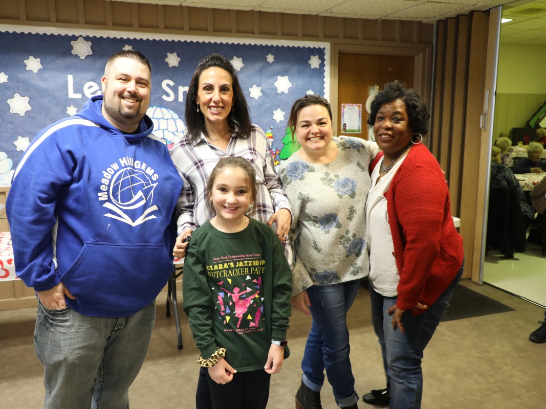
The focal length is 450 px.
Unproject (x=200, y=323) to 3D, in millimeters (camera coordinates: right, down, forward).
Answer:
(-233, 383, 1451)

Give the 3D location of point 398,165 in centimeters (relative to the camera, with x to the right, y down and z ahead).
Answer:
(45, -14, 162)

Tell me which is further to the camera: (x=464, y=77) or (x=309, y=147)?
(x=464, y=77)

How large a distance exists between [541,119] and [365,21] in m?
4.76

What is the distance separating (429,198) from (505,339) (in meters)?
2.13

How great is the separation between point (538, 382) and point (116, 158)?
253 cm

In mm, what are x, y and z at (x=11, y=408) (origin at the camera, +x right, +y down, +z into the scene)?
(-1338, 1041, 2300)

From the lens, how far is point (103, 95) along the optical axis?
1570mm

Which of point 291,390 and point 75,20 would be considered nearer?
point 291,390

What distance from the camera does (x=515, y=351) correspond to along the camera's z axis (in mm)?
2902

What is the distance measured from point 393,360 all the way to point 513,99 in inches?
272

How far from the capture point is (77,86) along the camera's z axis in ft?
11.3

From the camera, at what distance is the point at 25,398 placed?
2390 millimetres

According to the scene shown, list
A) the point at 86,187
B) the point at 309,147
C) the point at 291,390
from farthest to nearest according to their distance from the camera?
the point at 291,390
the point at 309,147
the point at 86,187

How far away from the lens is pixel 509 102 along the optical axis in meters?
7.25

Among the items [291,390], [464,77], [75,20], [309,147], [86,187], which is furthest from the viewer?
[464,77]

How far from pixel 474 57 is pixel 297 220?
2.97 metres

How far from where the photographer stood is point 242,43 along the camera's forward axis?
3765mm

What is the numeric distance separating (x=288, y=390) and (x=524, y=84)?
6.82 meters

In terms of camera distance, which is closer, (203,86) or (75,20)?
(203,86)

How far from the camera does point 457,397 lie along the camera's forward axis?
7.84ft

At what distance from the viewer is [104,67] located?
347cm

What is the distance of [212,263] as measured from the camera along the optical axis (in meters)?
1.48
